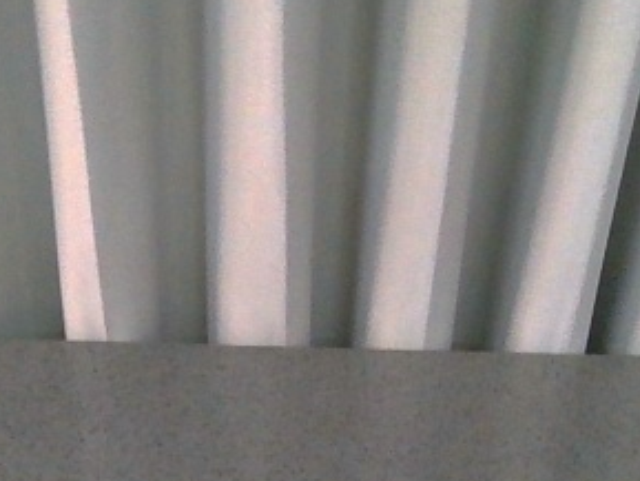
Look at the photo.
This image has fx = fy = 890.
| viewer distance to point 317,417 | 58.5 cm |
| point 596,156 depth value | 59.8 cm |
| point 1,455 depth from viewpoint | 52.5 cm |
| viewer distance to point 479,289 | 68.4 cm |
